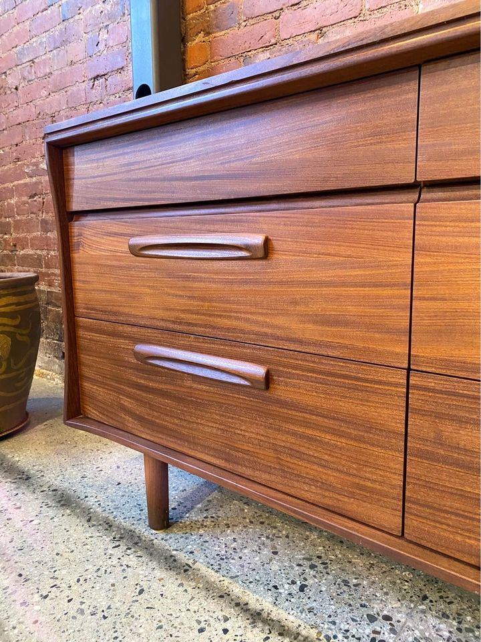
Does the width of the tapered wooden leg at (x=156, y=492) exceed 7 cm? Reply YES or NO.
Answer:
NO
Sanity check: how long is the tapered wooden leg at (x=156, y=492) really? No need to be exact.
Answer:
Maybe 14 cm.
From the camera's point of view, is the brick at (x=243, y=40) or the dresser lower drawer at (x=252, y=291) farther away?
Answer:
The more distant is the brick.
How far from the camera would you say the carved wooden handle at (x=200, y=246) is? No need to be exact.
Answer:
Looks like 105 cm.
